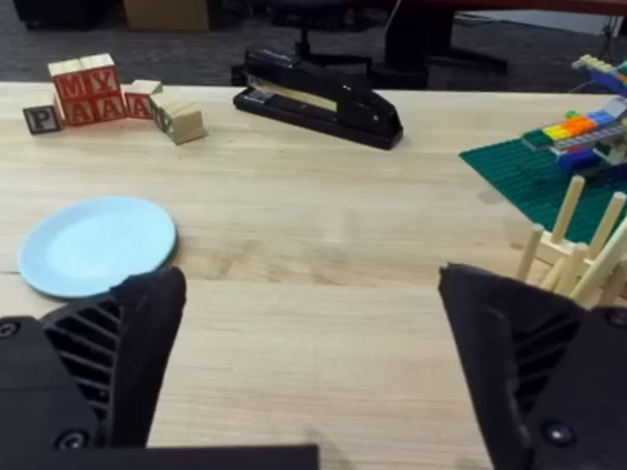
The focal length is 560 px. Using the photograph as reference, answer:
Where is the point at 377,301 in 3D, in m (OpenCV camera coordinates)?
(0.044, 0.046, 0.388)

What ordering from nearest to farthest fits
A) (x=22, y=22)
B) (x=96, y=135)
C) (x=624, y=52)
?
(x=96, y=135), (x=624, y=52), (x=22, y=22)

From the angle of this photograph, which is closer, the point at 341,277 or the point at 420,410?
the point at 420,410

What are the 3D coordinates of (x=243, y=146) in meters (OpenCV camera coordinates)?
(-0.068, -0.086, 0.547)

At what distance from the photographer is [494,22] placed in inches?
122.56

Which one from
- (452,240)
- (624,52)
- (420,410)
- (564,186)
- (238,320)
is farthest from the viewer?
(624,52)

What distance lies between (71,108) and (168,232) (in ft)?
0.733

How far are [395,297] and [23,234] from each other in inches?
11.65

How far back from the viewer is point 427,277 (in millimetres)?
406

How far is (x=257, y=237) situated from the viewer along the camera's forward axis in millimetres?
442

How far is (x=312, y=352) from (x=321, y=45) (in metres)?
2.714

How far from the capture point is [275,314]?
14.99 inches

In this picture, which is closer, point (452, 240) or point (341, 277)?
point (341, 277)

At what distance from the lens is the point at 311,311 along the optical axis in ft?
1.253

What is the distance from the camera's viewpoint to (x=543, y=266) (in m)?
0.415

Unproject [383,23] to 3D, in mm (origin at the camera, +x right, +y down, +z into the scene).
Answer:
(384, -1165, 3104)

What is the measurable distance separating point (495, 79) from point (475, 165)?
2.252m

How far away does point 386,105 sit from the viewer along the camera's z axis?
534 mm

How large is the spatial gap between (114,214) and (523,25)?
10.294 ft

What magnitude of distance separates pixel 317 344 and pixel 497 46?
2.842m

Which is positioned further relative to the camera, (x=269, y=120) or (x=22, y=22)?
(x=22, y=22)

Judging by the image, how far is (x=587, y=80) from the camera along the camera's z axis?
2.535 m

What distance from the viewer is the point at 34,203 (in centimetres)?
47.8
